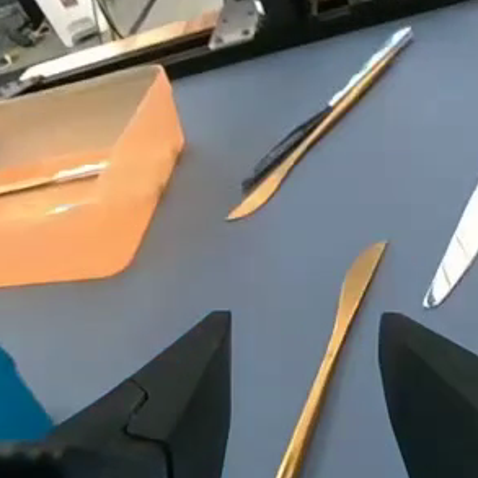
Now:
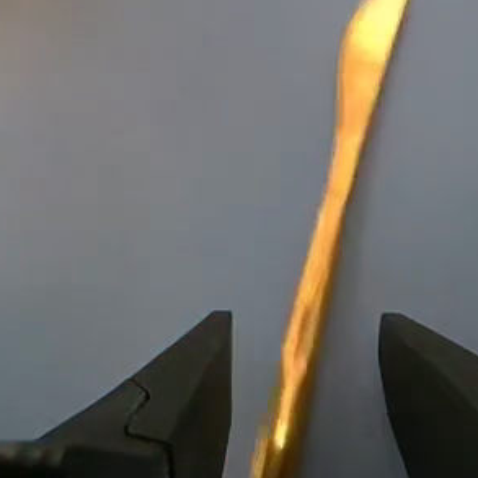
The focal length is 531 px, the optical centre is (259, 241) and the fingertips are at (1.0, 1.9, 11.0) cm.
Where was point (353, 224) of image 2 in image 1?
[337, 373]
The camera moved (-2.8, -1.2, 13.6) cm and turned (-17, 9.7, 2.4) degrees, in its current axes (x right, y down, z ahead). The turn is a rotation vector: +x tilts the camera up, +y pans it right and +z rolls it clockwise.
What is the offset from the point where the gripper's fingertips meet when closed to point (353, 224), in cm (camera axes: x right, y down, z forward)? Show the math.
Same point in image 1: (337, 373)
Lens distortion: small
Corrected for the turn = (337, 373) rotated by (17, -9.7, -2.4) degrees = (247, 211)
Disparity in x = 247 - 353 = -106 px
Pixels from centre = 247 - 259 = -12 px
Depth = (focal length * move right - pixels from centre * move ahead) / disparity = (531 * (-2.8) - (-12) * 13.6) / (-106) = (-1486.8 - (-163.2)) / (-106) = -1323.6 / (-106) = 12.5 cm
Right of the camera = (x - centre x) * depth / focal length = (353 - 259) * 12.5 / 531 = 2.2 cm
Down from the camera = (y - centre y) * depth / focal length = (224 - 241) * 12.5 / 531 = -0.4 cm
From the fingertips = (right, down, depth) - fingertips = (2.2, -0.4, 12.5) - (1.0, 1.9, 11.0) = (1.2, -2.3, 1.5) cm
Between the fingers? no
